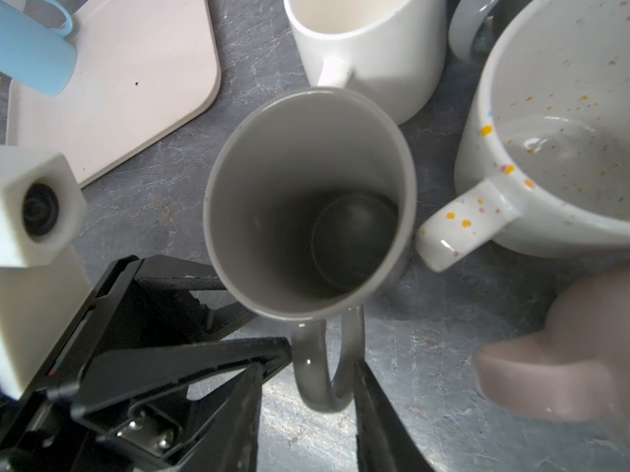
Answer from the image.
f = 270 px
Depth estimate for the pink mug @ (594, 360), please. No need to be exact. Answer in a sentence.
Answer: The distance from the camera to the pink mug @ (594, 360) is 0.09 m.
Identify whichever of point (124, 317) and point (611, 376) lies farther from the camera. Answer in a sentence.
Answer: Comparing how far point (124, 317) and point (611, 376) are from the camera, the farther is point (124, 317).
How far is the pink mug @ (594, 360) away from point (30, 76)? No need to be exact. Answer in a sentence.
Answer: A string stretched from the pink mug @ (594, 360) to point (30, 76) would measure 0.60 m.
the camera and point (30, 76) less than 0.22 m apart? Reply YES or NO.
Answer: NO
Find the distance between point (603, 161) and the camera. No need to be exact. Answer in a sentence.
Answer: In camera coordinates, point (603, 161) has a depth of 0.16 m.
